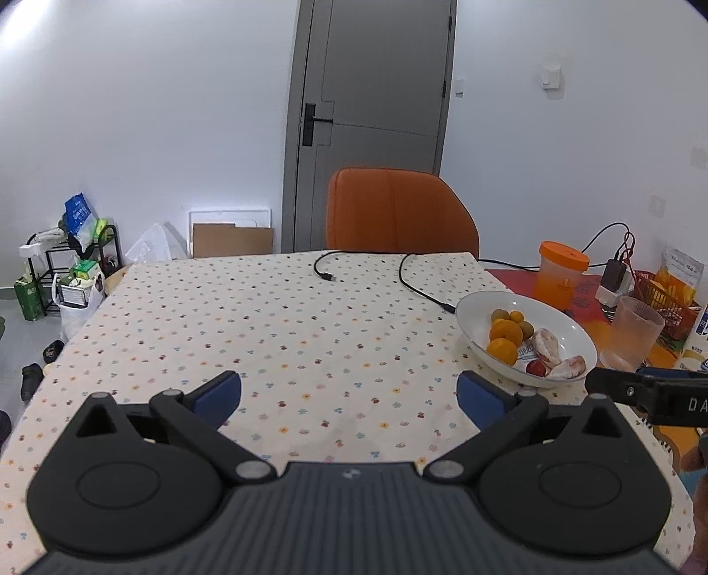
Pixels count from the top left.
Between the spot at (389, 416) and the spot at (428, 55), the greater distance from the camera belongs to the spot at (428, 55).
The spot at (556, 135) appears at a camera distance of 93 centimetres.
Given the spot at (403, 157) and the spot at (391, 395), the farther one from the lens is the spot at (403, 157).
From the lens, the spot at (155, 249) is about 145 centimetres away.
A straight line from the spot at (123, 143) to the spot at (389, 416) would be 189 centimetres long.
Relative to the camera, the spot at (123, 143) sits at a depth of 133 centimetres.
